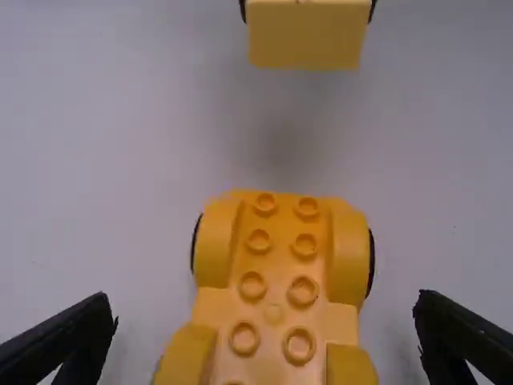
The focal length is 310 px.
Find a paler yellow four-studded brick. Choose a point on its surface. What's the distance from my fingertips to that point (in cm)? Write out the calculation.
Where the fingertips would meet: at (264, 309), depth: about 9.5 cm
Paler yellow four-studded brick: at (294, 34), depth: about 8.8 cm
Forward = object depth - fingertip depth = 8.8 - 9.5 = -0.7 cm
Right of the fingertips: about 0.8 cm
Down from the fingertips: about -8.0 cm
Distance = sqrt(forward^2 + right^2 + down^2) = sqrt((-0.7)^2 + 0.8^2 + (-8.0)^2) = 8.1 cm
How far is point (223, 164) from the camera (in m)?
0.162
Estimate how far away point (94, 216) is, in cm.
14.3
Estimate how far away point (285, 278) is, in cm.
10.0
